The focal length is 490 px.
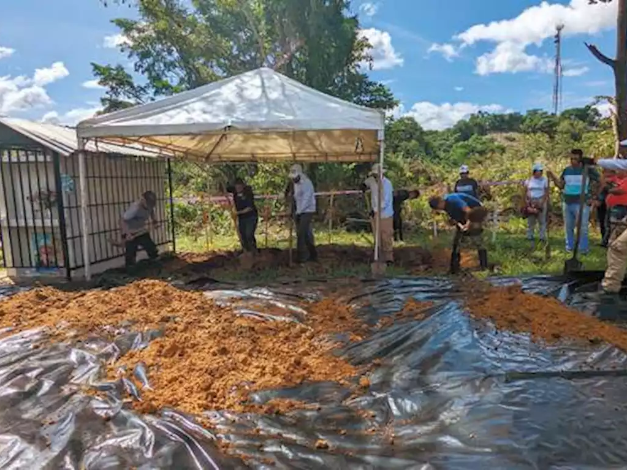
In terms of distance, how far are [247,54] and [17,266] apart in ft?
34.8

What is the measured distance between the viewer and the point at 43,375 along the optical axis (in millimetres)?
3246

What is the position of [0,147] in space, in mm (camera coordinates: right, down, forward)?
(-4351, -1209, 6727)

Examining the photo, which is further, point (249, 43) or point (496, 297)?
point (249, 43)

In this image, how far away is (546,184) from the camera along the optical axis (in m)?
8.32

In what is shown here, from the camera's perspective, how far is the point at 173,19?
15430 millimetres

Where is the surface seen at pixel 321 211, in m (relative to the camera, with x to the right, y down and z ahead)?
(0.22, -0.65, 13.50)

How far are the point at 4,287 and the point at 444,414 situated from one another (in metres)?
5.66

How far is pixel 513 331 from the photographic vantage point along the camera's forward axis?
3.79 m

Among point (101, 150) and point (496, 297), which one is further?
point (101, 150)

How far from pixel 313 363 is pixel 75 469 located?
1.58m

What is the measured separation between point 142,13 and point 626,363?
58.5 feet

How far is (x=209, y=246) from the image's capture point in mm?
10087

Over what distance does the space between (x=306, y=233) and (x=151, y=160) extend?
3520 millimetres

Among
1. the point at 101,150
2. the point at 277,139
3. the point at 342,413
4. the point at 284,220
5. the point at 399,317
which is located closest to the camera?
the point at 342,413

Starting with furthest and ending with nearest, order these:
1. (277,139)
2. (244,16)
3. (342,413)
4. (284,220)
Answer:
(244,16), (284,220), (277,139), (342,413)

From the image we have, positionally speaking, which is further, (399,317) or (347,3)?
(347,3)

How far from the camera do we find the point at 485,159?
17.8m

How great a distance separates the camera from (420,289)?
533 centimetres

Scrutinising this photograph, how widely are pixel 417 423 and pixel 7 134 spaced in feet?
21.6

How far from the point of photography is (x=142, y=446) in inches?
93.7

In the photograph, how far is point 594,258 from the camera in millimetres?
7075

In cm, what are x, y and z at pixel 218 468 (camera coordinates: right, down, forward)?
(-43, 105, 218)
